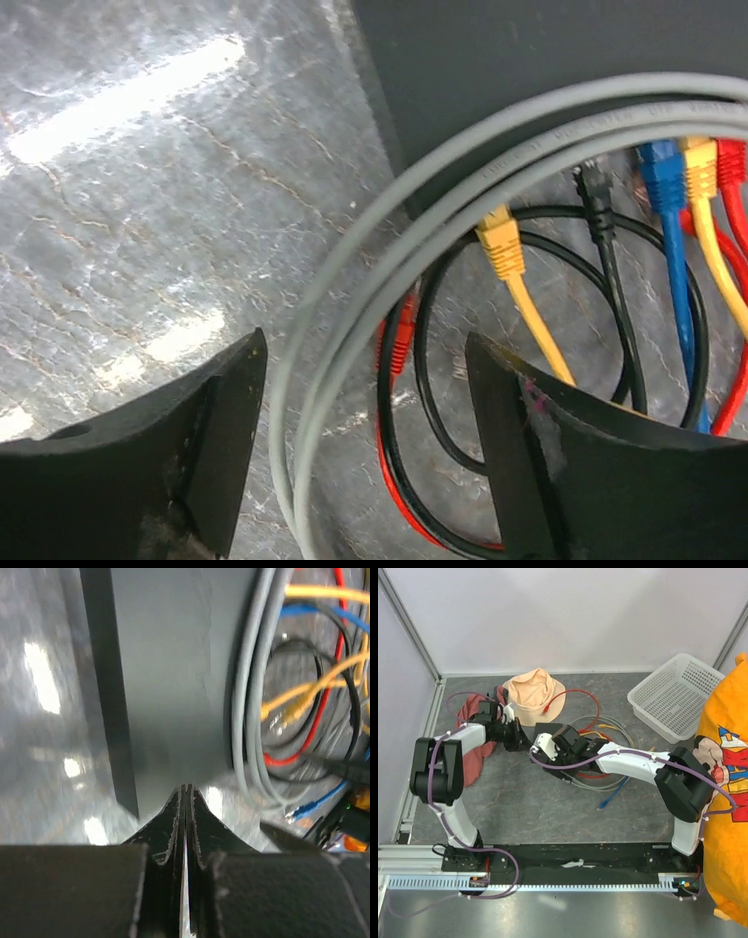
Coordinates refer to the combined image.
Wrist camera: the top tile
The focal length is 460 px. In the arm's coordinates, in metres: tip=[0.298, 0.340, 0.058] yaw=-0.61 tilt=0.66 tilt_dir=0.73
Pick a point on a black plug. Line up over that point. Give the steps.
Black plug: pixel (593, 181)
Where the gripper would land: (358, 329)
Gap right in the picture ≈ 0.094 m
Gap up in the picture ≈ 0.051 m
Picture right, in the arm's axes = (cos(yaw), sin(yaw)) = (cos(-0.61), sin(-0.61)) = (0.820, -0.573)
Picture up, in the arm's axes = (-sin(yaw), cos(yaw)) = (0.573, 0.820)
Move = gap right · picture right + gap up · picture up = 0.094 · (0.820, -0.573) + 0.051 · (0.573, 0.820) = (0.106, -0.012) m
Target = tip + move = (0.298, 0.340) + (0.106, -0.012) = (0.404, 0.328) m
Length of the move = √(0.106² + (-0.012)²) = 0.107 m
Lined up to begin with (within 0.02 m)? 0.107 ≥ 0.02, so no
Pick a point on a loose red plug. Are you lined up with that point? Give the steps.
Loose red plug: pixel (399, 331)
Where the gripper would land: (358, 329)
Gap right in the picture ≈ 0.020 m
Gap up in the picture ≈ -0.007 m
Picture right, in the arm's axes = (cos(yaw), sin(yaw)) = (cos(-0.61), sin(-0.61)) = (0.820, -0.573)
Picture up, in the arm's axes = (-sin(yaw), cos(yaw)) = (0.573, 0.820)
Move = gap right · picture right + gap up · picture up = 0.020 · (0.820, -0.573) + (-0.007) · (0.573, 0.820) = (0.012, -0.017) m
Target = tip + move = (0.298, 0.340) + (0.012, -0.017) = (0.310, 0.323) m
Length of the move = √(0.012² + (-0.017)²) = 0.021 m
Lined up (within 0.02 m)? 0.021 ≥ 0.02, so no
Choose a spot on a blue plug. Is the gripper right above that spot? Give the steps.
Blue plug: pixel (661, 156)
Where the gripper would land: (358, 329)
Gap right in the picture ≈ 0.121 m
Gap up in the picture ≈ 0.061 m
Picture right, in the arm's axes = (cos(yaw), sin(yaw)) = (cos(-0.61), sin(-0.61)) = (0.820, -0.573)
Picture up, in the arm's axes = (-sin(yaw), cos(yaw)) = (0.573, 0.820)
Move = gap right · picture right + gap up · picture up = 0.121 · (0.820, -0.573) + 0.061 · (0.573, 0.820) = (0.134, -0.019) m
Target = tip + move = (0.298, 0.340) + (0.134, -0.019) = (0.432, 0.321) m
Length of the move = √(0.134² + (-0.019)²) = 0.135 m
Lined up (within 0.02 m)? 0.135 ≥ 0.02, so no
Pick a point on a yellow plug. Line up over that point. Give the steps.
Yellow plug: pixel (700, 163)
Where the gripper would land: (358, 329)
Gap right in the picture ≈ 0.139 m
Gap up in the picture ≈ 0.058 m
Picture right, in the arm's axes = (cos(yaw), sin(yaw)) = (cos(-0.61), sin(-0.61)) = (0.820, -0.573)
Picture up, in the arm's axes = (-sin(yaw), cos(yaw)) = (0.573, 0.820)
Move = gap right · picture right + gap up · picture up = 0.139 · (0.820, -0.573) + 0.058 · (0.573, 0.820) = (0.147, -0.032) m
Target = tip + move = (0.298, 0.340) + (0.147, -0.032) = (0.445, 0.308) m
Length of the move = √(0.147² + (-0.032)²) = 0.150 m
Lined up to begin with (within 0.02 m)? 0.150 ≥ 0.02, so no
